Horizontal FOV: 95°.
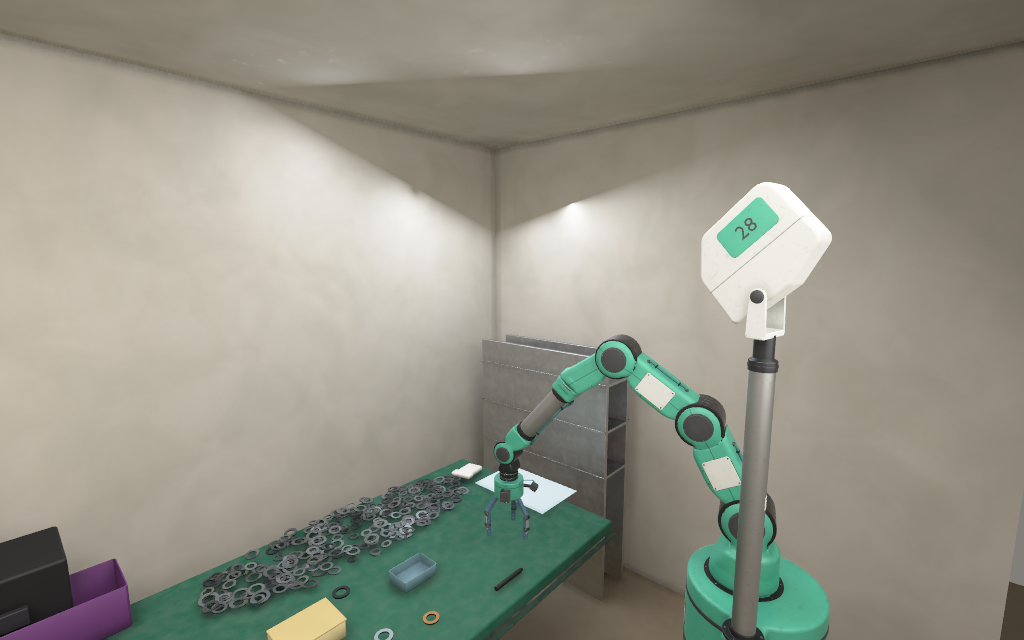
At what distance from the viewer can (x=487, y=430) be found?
9.918 feet

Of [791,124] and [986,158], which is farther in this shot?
[791,124]

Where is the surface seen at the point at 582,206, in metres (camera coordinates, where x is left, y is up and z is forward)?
(-0.416, 0.669, 2.773)

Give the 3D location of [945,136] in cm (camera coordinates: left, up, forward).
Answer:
(-158.7, 67.2, 172.2)

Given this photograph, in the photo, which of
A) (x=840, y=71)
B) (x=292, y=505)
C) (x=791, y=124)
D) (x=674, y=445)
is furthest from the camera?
(x=674, y=445)

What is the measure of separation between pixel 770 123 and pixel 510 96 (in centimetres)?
116.2

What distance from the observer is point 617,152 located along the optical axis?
2588mm

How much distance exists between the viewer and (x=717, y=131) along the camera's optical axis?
223.6cm

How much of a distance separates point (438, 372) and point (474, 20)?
202.5 cm

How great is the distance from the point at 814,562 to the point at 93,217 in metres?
3.289

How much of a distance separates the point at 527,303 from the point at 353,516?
165.6 centimetres

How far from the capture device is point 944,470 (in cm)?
182.3

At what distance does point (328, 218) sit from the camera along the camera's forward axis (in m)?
2.355

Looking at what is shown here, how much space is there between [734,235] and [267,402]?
2.107 meters

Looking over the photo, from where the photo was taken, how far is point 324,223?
234.2 cm

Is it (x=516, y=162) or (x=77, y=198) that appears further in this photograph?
(x=516, y=162)

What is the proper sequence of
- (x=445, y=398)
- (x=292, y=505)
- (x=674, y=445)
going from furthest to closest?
(x=445, y=398), (x=674, y=445), (x=292, y=505)

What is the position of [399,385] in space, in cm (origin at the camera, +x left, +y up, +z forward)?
(66.3, -38.6, 277.0)

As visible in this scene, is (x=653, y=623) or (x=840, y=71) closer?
(x=840, y=71)

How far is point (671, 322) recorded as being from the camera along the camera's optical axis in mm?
2487

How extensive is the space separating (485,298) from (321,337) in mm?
1185

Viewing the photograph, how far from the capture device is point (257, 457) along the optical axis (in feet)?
7.228

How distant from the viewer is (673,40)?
1.561 m
